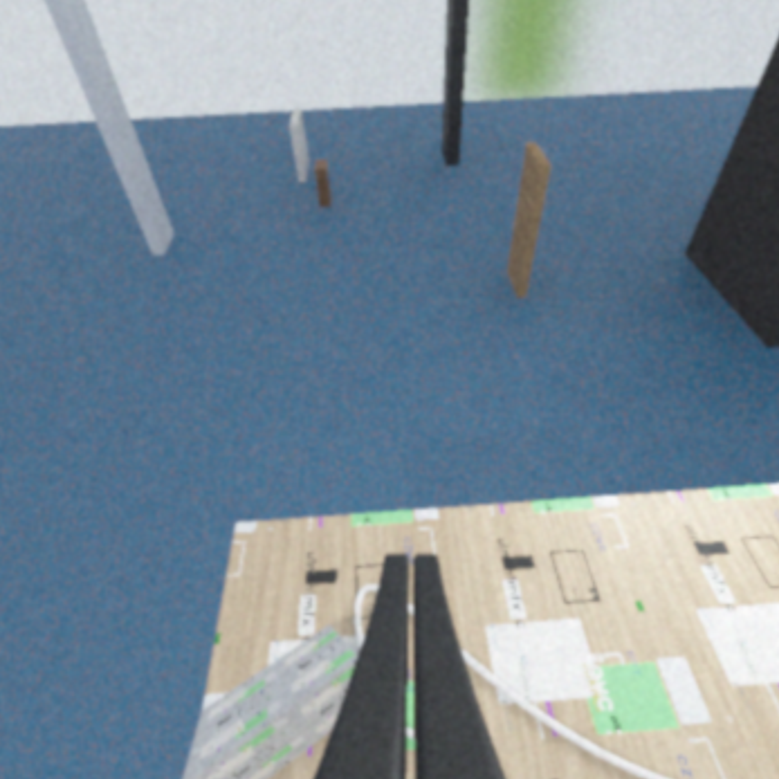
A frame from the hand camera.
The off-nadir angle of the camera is 44°.
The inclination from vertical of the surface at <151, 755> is 90°.
